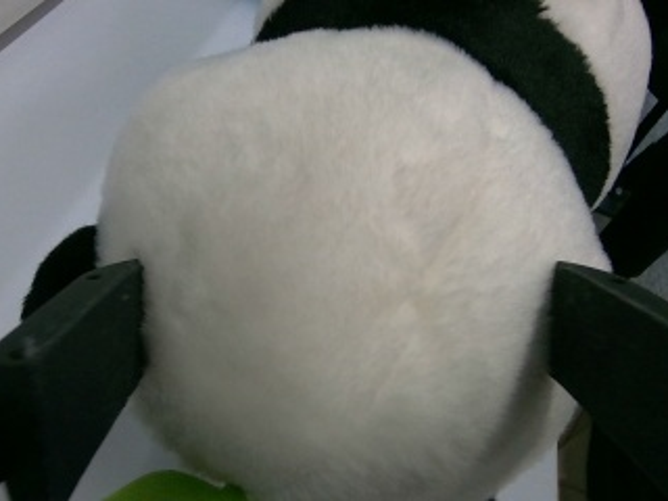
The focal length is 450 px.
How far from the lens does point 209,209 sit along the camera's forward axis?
83 mm

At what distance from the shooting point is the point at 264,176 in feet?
0.273

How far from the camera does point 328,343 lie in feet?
0.260

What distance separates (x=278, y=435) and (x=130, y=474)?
9.6 cm

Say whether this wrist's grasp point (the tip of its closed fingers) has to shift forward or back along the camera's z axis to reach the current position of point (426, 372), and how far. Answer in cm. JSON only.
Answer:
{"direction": "back", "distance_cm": 3.2}

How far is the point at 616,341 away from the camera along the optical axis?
0.076 meters

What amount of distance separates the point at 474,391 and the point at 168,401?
60 mm

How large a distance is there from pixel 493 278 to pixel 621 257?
0.499m

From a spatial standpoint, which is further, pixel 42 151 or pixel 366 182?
pixel 42 151

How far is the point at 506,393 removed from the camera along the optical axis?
0.087 metres

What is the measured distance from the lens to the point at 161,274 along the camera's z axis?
0.088 meters

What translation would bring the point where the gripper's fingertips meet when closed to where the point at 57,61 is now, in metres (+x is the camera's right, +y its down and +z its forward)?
(-0.148, -0.108, 0.115)

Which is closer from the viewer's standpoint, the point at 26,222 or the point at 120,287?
the point at 120,287

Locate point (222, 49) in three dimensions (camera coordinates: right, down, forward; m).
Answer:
(-0.066, -0.119, 0.264)

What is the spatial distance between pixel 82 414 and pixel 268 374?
0.099 feet

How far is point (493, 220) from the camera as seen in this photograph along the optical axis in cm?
8.6

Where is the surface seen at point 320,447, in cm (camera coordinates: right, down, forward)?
(-0.3, 3.5, 8.1)

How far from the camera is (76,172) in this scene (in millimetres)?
198

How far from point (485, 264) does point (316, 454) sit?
0.046 metres

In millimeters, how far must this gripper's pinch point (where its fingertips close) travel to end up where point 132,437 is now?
99

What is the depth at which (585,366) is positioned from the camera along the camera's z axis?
0.273 ft

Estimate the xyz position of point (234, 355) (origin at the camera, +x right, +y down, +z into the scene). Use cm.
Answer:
(-1.8, 1.9, 8.2)

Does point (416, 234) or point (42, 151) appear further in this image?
point (42, 151)

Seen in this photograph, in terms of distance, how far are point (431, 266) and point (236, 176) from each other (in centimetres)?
4.0

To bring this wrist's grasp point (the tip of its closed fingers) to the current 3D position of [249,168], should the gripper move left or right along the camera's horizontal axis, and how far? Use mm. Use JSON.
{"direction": "left", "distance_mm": 19}
